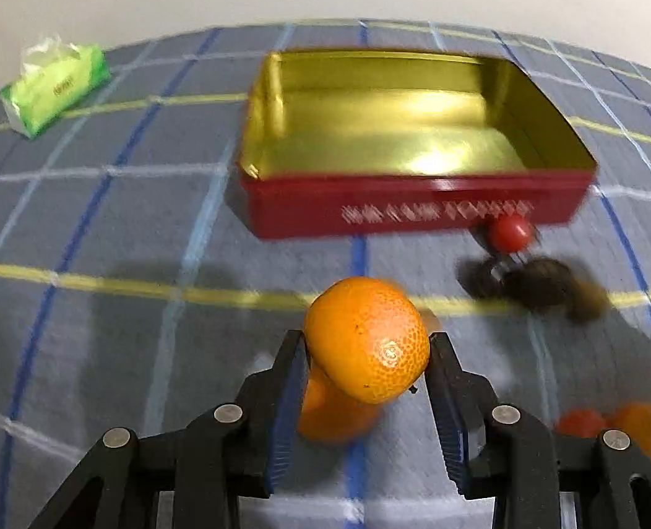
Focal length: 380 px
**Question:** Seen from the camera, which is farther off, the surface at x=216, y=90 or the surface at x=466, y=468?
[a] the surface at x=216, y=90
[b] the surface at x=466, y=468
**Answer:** [a] the surface at x=216, y=90

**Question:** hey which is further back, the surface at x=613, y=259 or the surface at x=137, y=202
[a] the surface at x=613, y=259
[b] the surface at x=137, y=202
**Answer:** [b] the surface at x=137, y=202

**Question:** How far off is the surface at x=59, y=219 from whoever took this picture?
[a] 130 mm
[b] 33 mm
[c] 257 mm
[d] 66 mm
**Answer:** [c] 257 mm

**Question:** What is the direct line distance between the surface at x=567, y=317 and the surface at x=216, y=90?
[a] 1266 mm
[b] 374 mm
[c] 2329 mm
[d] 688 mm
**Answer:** [b] 374 mm

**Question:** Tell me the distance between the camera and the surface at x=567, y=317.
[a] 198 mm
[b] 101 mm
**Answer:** [a] 198 mm

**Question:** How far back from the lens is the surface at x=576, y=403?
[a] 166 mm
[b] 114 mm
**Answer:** [a] 166 mm

